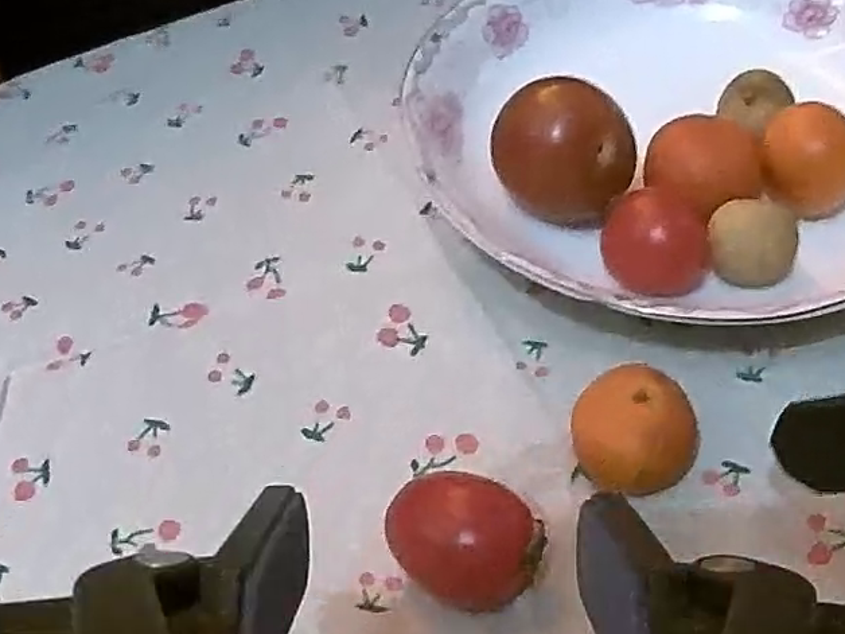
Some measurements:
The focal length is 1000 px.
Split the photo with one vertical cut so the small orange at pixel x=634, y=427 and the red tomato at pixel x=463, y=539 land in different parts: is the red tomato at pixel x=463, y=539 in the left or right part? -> left
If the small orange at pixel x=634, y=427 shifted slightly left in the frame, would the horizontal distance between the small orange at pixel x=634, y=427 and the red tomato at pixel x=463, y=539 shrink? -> yes
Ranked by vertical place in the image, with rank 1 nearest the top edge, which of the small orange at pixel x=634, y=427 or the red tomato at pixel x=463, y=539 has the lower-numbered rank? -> the small orange
